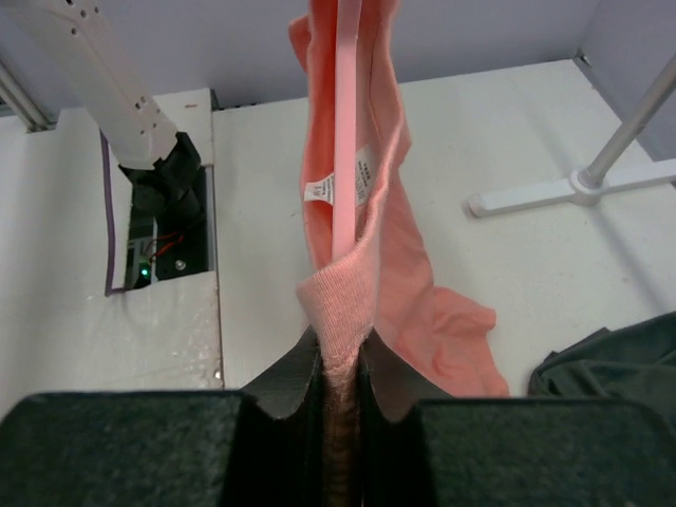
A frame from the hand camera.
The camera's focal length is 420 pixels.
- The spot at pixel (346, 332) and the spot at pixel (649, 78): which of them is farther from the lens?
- The spot at pixel (649, 78)
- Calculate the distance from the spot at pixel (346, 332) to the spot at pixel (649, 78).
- 84 centimeters
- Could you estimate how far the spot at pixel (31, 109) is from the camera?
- 70 centimeters
